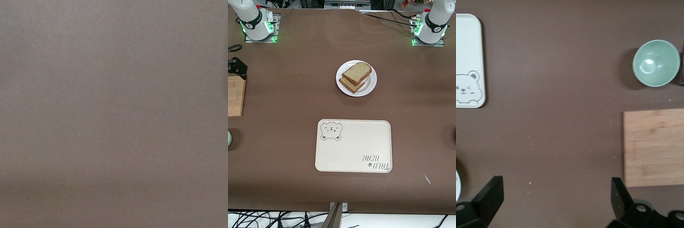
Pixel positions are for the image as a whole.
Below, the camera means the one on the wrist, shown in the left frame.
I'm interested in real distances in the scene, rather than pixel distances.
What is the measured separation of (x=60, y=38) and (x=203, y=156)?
23.8cm

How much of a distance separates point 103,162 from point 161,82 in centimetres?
12.4

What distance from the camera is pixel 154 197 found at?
23.71 inches

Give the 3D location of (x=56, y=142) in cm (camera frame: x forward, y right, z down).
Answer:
(57.4, -7.5, 3.7)

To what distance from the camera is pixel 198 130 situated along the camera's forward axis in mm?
605

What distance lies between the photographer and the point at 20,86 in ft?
1.842

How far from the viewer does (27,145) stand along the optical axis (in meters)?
0.568

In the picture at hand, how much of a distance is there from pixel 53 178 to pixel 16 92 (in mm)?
122

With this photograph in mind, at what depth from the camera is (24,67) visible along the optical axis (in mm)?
561

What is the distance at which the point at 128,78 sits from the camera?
0.585 metres

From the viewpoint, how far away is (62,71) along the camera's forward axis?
57.0 centimetres

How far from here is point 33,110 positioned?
0.566m

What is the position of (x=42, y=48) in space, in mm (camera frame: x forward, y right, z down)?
(563, -90, -82)

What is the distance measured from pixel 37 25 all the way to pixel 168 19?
16.2cm

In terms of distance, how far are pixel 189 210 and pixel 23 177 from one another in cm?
22.3

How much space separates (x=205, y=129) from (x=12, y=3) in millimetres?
291

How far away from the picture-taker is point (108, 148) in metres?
0.587

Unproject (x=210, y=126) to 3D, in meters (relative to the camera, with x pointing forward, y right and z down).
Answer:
(0.607, 0.119, 0.018)
